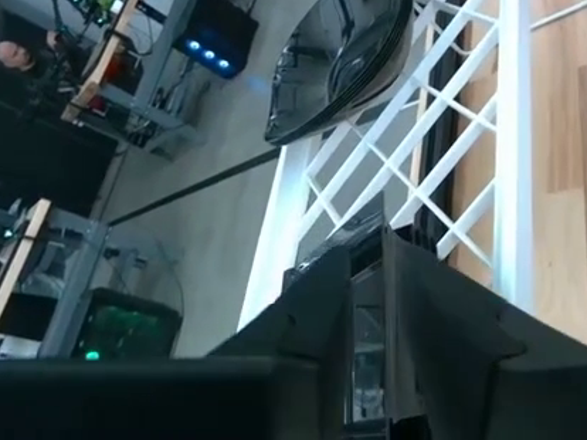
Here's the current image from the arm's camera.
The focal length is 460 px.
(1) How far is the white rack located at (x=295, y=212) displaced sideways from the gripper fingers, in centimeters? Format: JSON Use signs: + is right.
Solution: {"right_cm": -3.1}
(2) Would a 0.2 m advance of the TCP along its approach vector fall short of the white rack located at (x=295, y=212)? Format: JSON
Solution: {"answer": false}
